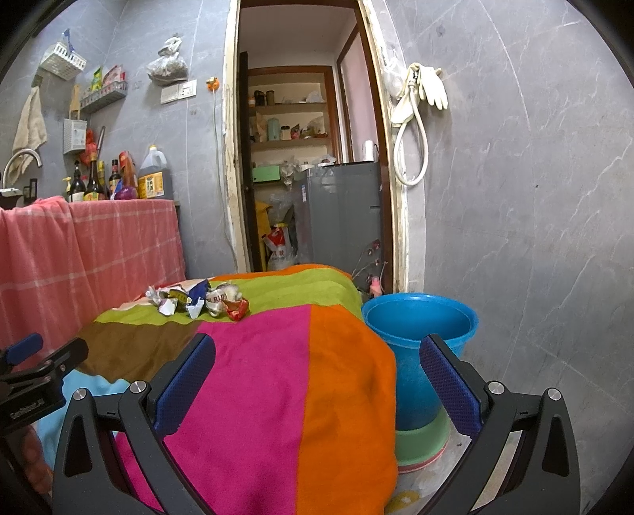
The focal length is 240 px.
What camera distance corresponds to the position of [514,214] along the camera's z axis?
20.95 inches

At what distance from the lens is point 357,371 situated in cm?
24.4

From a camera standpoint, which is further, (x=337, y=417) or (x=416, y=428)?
(x=416, y=428)

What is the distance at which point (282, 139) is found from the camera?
2.038 meters

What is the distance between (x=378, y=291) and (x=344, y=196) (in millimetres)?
569

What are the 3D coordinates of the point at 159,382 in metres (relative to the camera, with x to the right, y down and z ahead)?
(-0.056, 0.042, 0.067)

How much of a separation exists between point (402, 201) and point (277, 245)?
1.102m

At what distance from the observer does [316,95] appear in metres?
1.979

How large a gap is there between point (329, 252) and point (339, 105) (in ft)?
4.995

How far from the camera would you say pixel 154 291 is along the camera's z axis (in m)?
0.417

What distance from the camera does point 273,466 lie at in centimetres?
13.8

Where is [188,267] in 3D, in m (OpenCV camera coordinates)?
(-0.528, 0.014, 0.924)

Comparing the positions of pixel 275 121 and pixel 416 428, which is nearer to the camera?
pixel 416 428

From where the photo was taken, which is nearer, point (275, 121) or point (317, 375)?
point (317, 375)

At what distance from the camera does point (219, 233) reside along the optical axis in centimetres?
92.6

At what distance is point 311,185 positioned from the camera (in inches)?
51.27

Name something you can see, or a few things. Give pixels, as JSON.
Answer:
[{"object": "tiled wall", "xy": [535, 198]}, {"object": "blue bucket", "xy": [416, 339]}]

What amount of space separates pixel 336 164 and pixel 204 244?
84.4 cm
